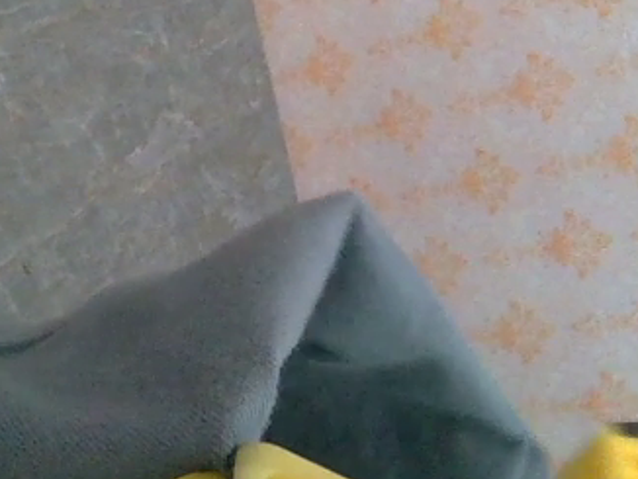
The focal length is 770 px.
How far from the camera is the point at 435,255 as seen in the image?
74.5 centimetres

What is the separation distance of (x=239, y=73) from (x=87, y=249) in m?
0.269

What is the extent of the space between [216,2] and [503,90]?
26.4cm

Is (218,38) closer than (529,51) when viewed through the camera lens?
Yes

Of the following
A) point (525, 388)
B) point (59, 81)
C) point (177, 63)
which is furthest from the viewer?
point (525, 388)

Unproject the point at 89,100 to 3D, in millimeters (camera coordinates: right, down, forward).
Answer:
(-146, -88, 472)

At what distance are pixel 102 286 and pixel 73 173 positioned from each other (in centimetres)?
7.1

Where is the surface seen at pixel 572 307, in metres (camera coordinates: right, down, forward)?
(0.218, 0.059, 0.707)

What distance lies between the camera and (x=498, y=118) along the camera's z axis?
0.705 metres

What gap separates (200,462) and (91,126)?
0.410 metres

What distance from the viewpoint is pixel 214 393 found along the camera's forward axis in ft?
0.316

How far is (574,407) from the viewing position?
721mm

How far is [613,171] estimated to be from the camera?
676mm

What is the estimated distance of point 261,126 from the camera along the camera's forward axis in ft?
2.238

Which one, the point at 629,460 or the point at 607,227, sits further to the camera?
the point at 607,227

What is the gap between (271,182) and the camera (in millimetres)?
679

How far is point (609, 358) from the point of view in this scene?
2.304ft

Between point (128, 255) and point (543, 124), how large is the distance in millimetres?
393

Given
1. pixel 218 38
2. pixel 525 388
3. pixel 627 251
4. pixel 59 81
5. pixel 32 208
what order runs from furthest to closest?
pixel 525 388 → pixel 627 251 → pixel 218 38 → pixel 59 81 → pixel 32 208

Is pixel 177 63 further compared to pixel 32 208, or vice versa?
pixel 177 63

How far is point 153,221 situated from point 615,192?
15.59 inches

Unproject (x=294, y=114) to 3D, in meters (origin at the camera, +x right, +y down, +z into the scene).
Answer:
(-0.026, -0.127, 0.777)

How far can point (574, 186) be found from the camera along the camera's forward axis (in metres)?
0.690
